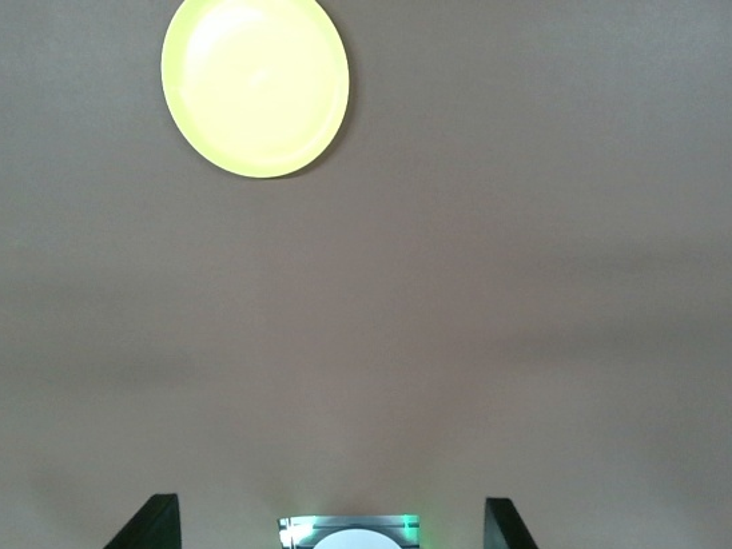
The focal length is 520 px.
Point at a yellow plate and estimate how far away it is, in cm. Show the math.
Pixel: (254, 70)
Edge pixels: (163, 88), (347, 88)
Span in the image = 347 − 163 = 184 px
Physical span ≈ 18.5 cm
Depth = focal length × physical span ÷ span in the image = 520 × 18.5 ÷ 184 = 52.3 cm
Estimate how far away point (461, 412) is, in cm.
65.8
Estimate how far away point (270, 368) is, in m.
0.641
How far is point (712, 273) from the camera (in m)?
0.587
